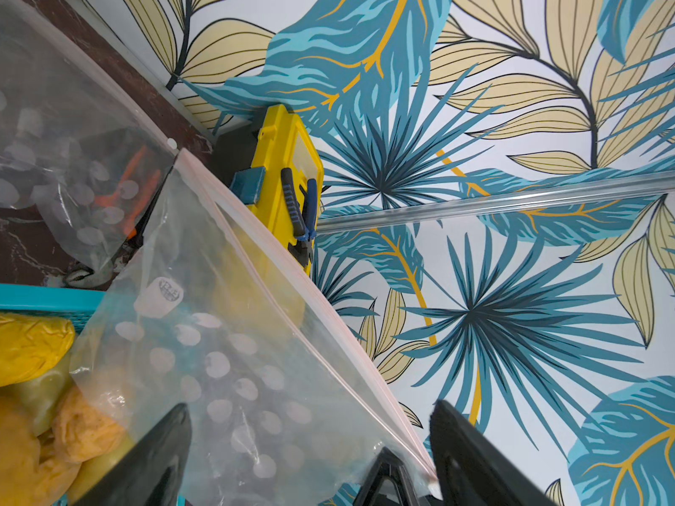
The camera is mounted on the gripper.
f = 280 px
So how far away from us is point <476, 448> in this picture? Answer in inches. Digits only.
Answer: 3.0
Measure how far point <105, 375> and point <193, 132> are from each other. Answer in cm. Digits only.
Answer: 41.4
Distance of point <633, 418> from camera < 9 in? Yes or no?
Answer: no
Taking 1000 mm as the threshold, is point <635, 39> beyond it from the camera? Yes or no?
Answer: no
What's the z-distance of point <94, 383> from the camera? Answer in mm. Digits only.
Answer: 228
